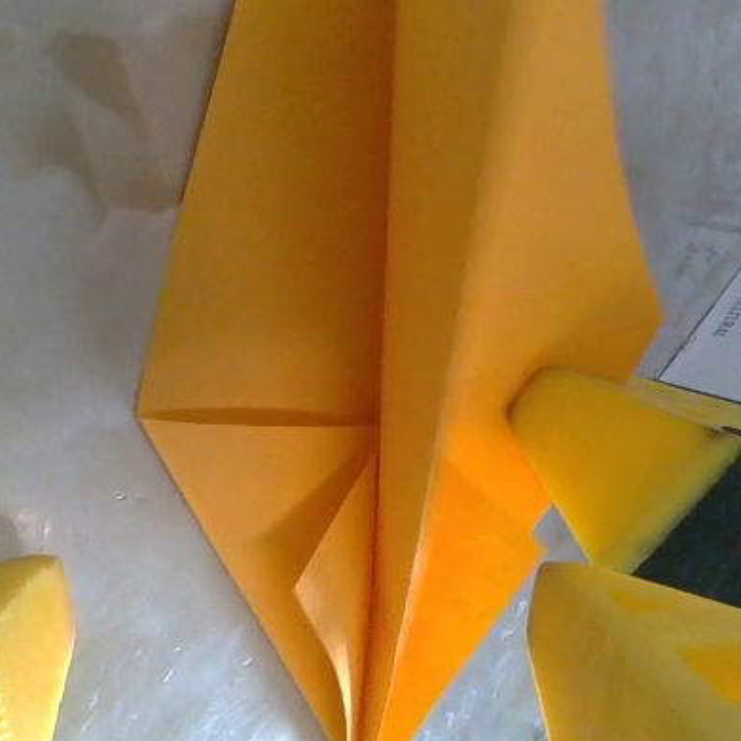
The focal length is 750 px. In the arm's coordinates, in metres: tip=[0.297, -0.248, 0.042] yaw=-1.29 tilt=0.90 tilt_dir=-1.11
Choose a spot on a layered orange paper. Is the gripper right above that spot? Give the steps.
Layered orange paper: pixel (406, 234)
Going straight down, the gripper lands at: (155, 519)
Offset right in the image: about 0.046 m
Offset up in the image: about 0.038 m
Image right, in the arm's axes = (cos(yaw), sin(yaw)) = (cos(-1.29), sin(-1.29)) = (0.277, -0.961)
Image up, in the arm's axes = (-sin(yaw), cos(yaw)) = (0.961, 0.277)
Move = offset right * image right + offset up * image up = 0.046 * (0.277, -0.961) + 0.038 * (0.961, 0.277) = (0.049, -0.034) m
Target = tip + move = (0.297, -0.248) + (0.049, -0.034) = (0.346, -0.282) m
Distance to move = sqrt(0.049^2 + (-0.034)^2) = 0.060 m
Lined up (within 0.02 m)? 0.060 >= 0.02, so no
